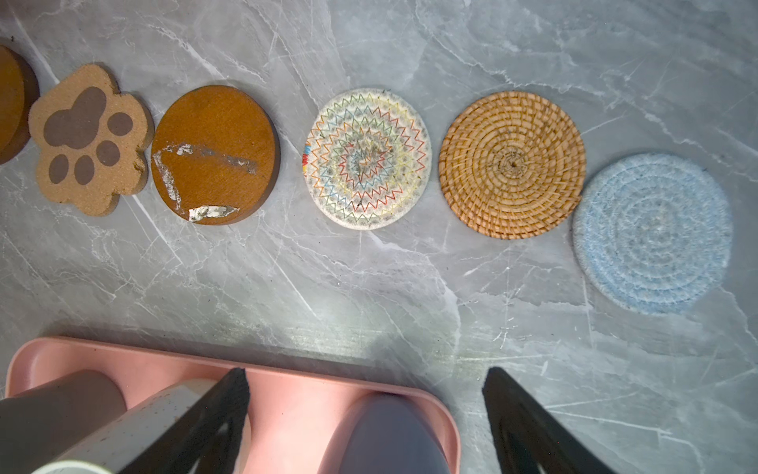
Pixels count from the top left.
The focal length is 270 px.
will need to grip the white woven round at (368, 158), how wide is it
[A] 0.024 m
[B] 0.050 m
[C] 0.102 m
[C] 0.102 m
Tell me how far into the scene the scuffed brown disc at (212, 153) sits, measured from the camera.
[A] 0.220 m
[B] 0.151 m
[A] 0.220 m
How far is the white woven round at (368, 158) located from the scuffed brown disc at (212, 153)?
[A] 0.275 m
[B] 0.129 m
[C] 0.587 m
[B] 0.129 m
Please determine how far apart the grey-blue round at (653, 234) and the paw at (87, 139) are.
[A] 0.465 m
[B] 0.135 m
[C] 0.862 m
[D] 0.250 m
[A] 0.465 m
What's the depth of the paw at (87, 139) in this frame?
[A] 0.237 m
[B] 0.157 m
[A] 0.237 m
